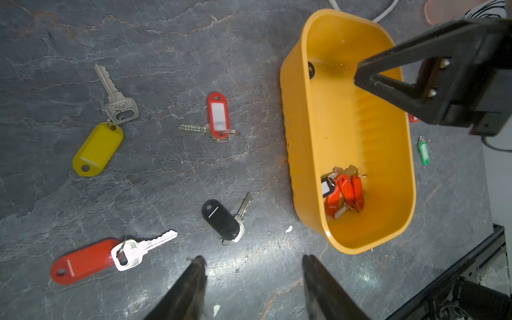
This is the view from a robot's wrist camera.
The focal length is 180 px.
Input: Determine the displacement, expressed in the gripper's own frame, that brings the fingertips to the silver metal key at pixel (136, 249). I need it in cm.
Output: 10.9 cm to the left, 5.4 cm down and 5.1 cm forward
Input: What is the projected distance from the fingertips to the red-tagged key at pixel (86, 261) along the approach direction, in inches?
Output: 1.4 in
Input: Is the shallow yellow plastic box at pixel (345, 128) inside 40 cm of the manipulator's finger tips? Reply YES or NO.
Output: YES
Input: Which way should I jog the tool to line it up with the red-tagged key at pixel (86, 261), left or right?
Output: Left
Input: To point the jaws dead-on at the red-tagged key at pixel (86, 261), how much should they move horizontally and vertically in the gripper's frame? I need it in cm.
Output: 14.2 cm to the left and 5.0 cm down
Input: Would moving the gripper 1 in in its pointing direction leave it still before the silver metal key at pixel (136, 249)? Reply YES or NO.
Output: YES
